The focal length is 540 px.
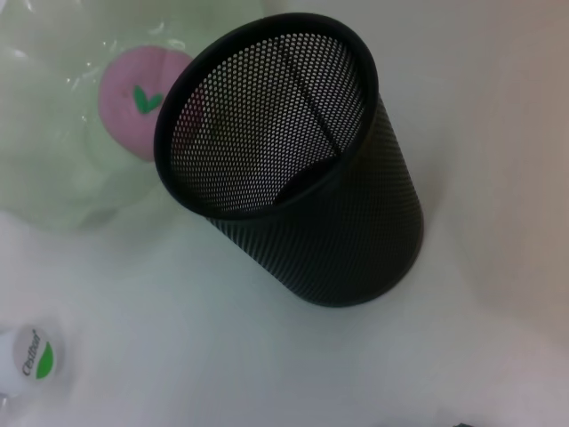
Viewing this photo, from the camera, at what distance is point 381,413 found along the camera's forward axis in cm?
22.4

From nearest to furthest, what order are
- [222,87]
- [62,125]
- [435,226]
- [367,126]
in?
[367,126], [222,87], [435,226], [62,125]

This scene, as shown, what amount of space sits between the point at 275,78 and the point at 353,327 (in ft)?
0.376

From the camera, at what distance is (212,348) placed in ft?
0.870

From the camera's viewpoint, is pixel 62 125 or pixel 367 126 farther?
pixel 62 125

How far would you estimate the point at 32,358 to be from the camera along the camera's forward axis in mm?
269

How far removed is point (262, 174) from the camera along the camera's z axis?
259mm

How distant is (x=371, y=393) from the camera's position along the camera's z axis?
0.229 m

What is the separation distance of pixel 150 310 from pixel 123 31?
209mm

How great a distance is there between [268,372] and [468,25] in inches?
8.26

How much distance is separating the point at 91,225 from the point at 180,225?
6.5 cm

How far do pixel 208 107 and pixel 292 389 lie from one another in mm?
128

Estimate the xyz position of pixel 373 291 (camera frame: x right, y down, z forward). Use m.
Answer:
(0.037, 0.034, 0.238)

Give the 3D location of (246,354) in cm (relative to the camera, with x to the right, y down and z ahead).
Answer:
(-2.1, 6.7, 25.7)

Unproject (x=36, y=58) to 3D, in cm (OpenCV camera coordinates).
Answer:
(-17.4, -10.7, 37.3)

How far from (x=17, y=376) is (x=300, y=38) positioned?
0.679ft

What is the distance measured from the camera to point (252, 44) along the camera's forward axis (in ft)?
0.682

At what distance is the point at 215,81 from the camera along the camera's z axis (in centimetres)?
21.3

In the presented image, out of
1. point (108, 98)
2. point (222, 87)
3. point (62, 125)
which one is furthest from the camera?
point (62, 125)

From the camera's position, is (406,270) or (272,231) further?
(406,270)

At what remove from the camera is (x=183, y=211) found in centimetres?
31.0

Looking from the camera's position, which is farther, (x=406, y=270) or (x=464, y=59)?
(x=464, y=59)

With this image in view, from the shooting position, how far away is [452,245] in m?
0.244
